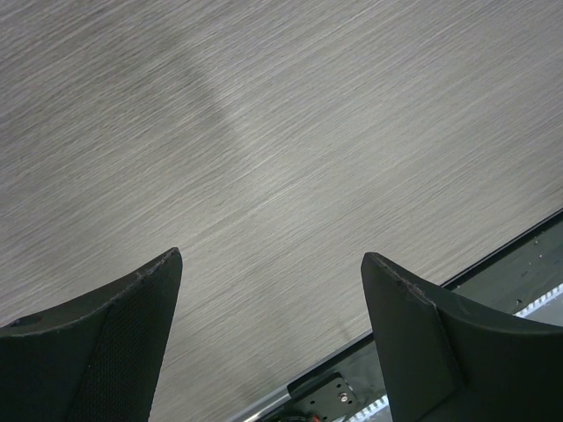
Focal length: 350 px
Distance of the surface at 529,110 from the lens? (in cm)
Its depth is about 38.2 cm.

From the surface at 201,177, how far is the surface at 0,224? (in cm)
I get 17.1 cm.

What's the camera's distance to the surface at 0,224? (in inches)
Estimated at 11.3 in.

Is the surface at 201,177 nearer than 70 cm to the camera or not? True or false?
True.

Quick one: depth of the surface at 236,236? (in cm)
Close to 34.5 cm.

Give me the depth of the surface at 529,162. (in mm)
The surface at 529,162 sits about 408 mm away.

